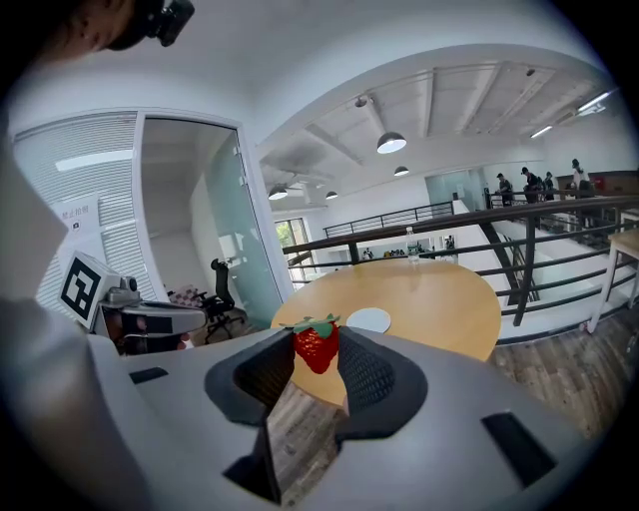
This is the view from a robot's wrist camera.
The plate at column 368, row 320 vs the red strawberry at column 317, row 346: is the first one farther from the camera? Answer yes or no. Yes.
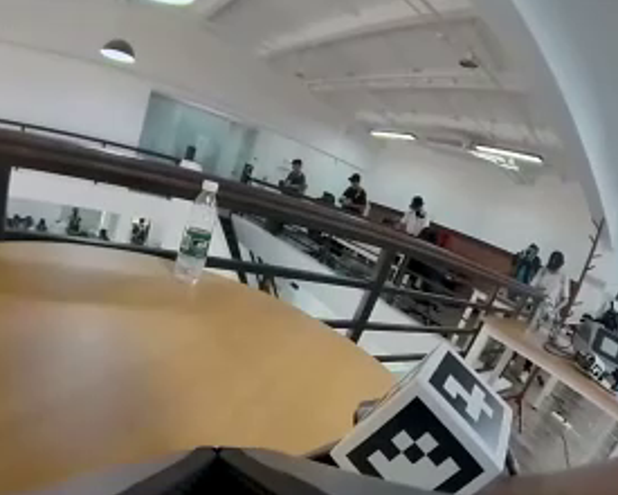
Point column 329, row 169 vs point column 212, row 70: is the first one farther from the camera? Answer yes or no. Yes.
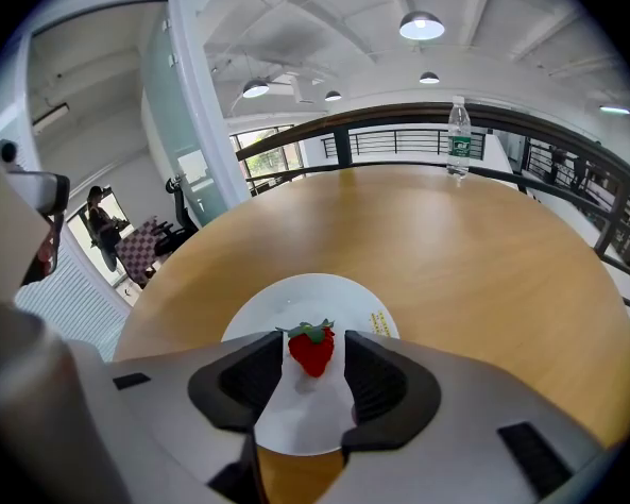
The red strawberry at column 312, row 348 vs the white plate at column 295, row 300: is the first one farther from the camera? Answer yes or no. No.
